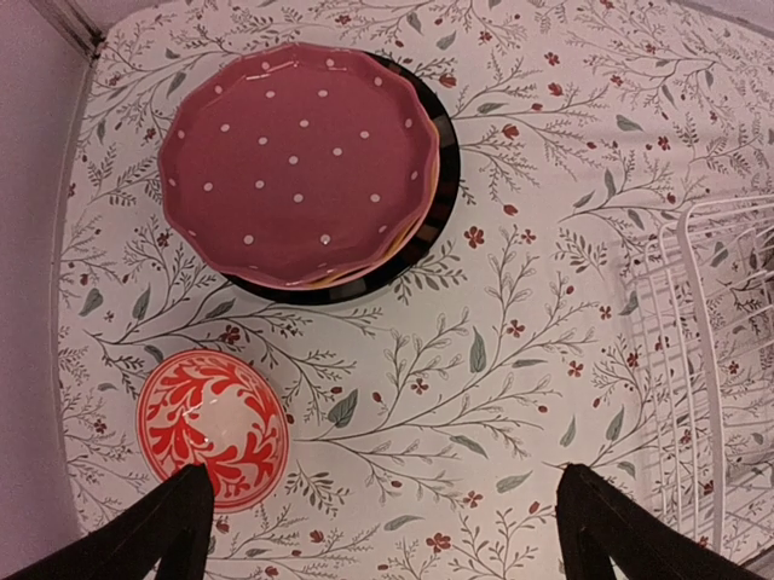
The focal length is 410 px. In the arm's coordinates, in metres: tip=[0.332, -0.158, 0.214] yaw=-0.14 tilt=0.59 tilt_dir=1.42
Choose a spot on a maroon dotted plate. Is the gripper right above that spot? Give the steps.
Maroon dotted plate: pixel (296, 160)
Where the gripper would land: (384, 394)
Gap right in the image: about -0.060 m
Gap up in the image: about 0.164 m
Image right, in the arm's axes = (cos(yaw), sin(yaw)) = (cos(-0.14), sin(-0.14)) = (0.990, -0.140)
Image up, in the arm's axes = (-sin(yaw), cos(yaw)) = (0.140, 0.990)
Move = gap right * image right + gap up * image up = -0.060 * (0.990, -0.140) + 0.164 * (0.140, 0.990) = (-0.036, 0.171) m
New position = tip + move = (0.332, -0.158) + (-0.036, 0.171) = (0.296, 0.013) m
Length of the move = sqrt((-0.036)^2 + 0.171^2) = 0.175 m
Lined up (within 0.02 m)? 0.175 >= 0.02, so no
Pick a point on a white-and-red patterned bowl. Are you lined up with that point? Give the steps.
White-and-red patterned bowl: pixel (208, 411)
Where the gripper would land: (384, 394)
Gap right in the image: about -0.134 m
Gap up in the image: about -0.016 m
Image right, in the arm's axes = (cos(yaw), sin(yaw)) = (cos(-0.14), sin(-0.14)) = (0.990, -0.140)
Image up, in the arm's axes = (-sin(yaw), cos(yaw)) = (0.140, 0.990)
Move = gap right * image right + gap up * image up = -0.134 * (0.990, -0.140) + (-0.016) * (0.140, 0.990) = (-0.135, 0.003) m
New position = tip + move = (0.332, -0.158) + (-0.135, 0.003) = (0.197, -0.155) m
Length of the move = sqrt((-0.135)^2 + 0.003^2) = 0.135 m
Lined up (within 0.02 m)? 0.135 >= 0.02, so no
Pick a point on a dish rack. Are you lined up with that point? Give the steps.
Dish rack: pixel (716, 422)
Where the gripper would land: (384, 394)
Gap right in the image: about 0.210 m
Gap up in the image: about -0.022 m
Image right, in the arm's axes = (cos(yaw), sin(yaw)) = (cos(-0.14), sin(-0.14)) = (0.990, -0.140)
Image up, in the arm's axes = (-sin(yaw), cos(yaw)) = (0.140, 0.990)
Move = gap right * image right + gap up * image up = 0.210 * (0.990, -0.140) + (-0.022) * (0.140, 0.990) = (0.205, -0.051) m
New position = tip + move = (0.332, -0.158) + (0.205, -0.051) = (0.537, -0.209) m
Length of the move = sqrt(0.205^2 + (-0.051)^2) = 0.211 m
Lined up (within 0.02 m)? 0.211 >= 0.02, so no
